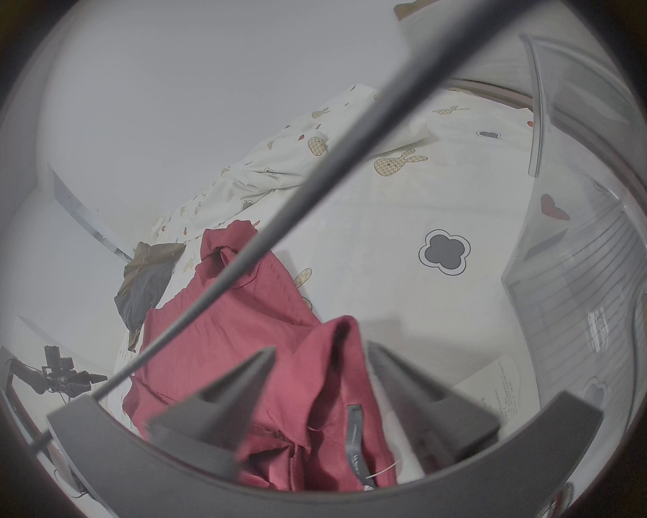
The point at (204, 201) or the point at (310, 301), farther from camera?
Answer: point at (204, 201)
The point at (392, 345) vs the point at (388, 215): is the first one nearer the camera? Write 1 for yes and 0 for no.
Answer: 1
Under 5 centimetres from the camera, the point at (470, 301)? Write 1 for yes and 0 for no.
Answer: 0
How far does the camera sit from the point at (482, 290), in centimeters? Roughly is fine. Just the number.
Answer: 11
